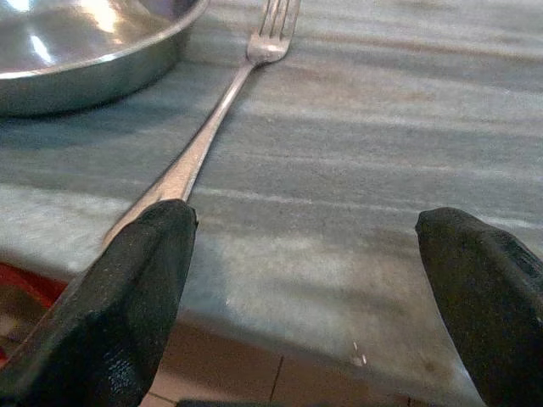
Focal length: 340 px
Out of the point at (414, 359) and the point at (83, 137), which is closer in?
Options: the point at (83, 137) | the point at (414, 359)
the point at (414, 359)
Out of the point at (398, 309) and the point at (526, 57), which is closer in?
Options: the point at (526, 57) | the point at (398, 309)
the point at (398, 309)
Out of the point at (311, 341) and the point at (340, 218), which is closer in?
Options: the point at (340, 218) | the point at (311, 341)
the point at (311, 341)
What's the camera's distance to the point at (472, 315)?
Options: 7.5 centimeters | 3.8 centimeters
7.5 centimeters
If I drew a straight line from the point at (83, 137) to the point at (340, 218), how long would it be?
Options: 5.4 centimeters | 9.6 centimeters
9.6 centimeters
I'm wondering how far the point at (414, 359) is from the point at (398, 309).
1.2 centimeters
